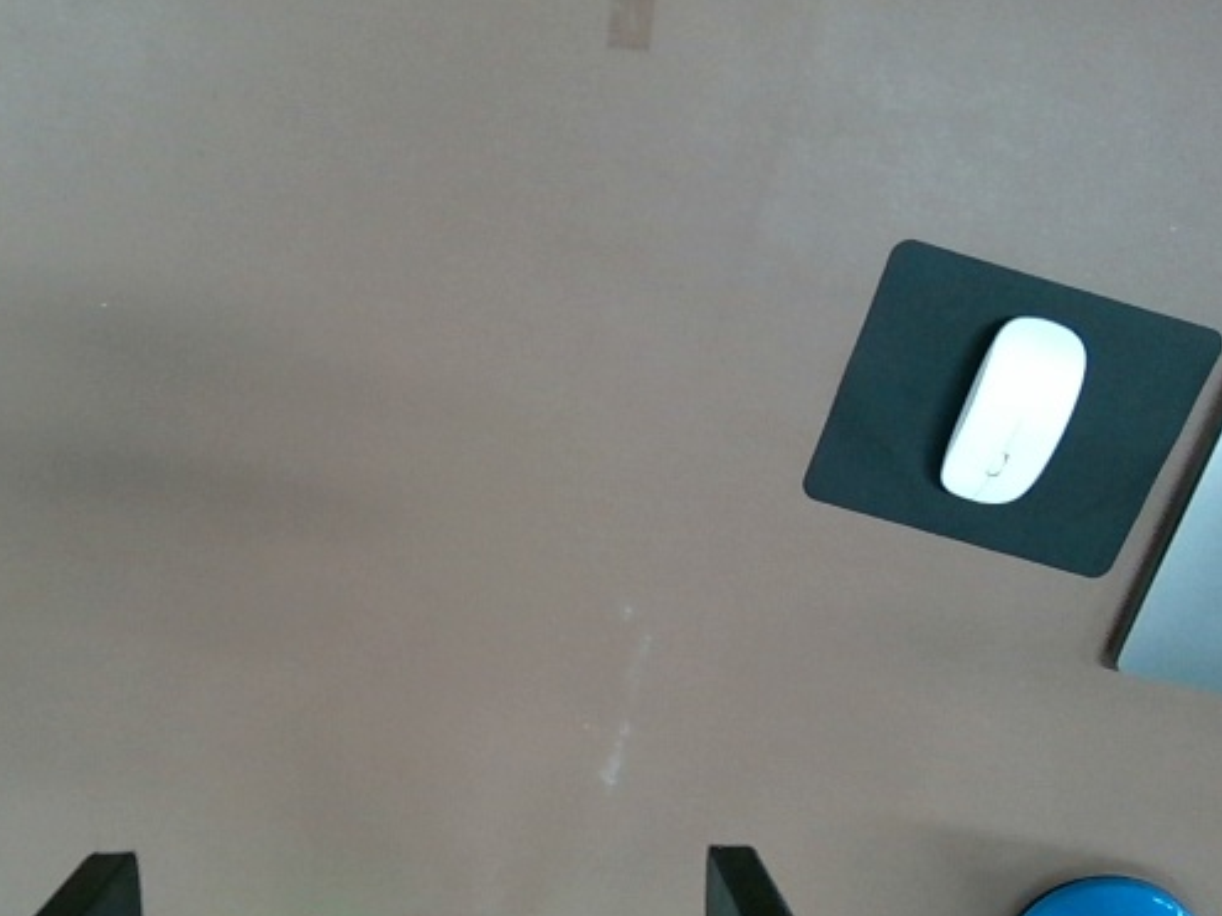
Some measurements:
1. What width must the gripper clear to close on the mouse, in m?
approximately 0.061 m
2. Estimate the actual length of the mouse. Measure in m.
approximately 0.111 m
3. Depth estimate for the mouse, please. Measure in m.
approximately 0.545 m
